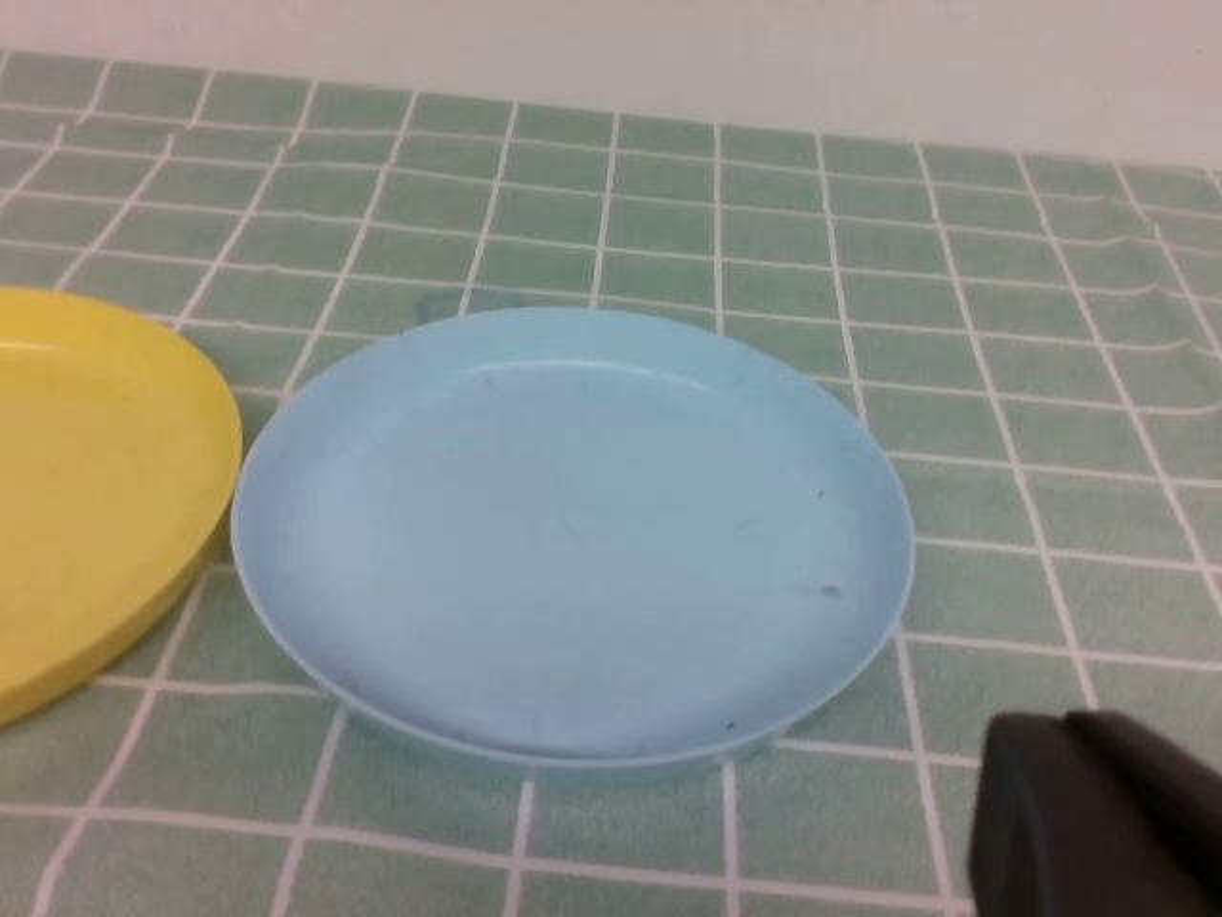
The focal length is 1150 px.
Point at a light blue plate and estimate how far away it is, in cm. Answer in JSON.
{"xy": [569, 526], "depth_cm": 34.4}
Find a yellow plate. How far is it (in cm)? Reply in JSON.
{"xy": [96, 488], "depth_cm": 34.6}
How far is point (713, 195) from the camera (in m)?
0.531
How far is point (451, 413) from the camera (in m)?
0.378
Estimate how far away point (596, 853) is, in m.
0.266
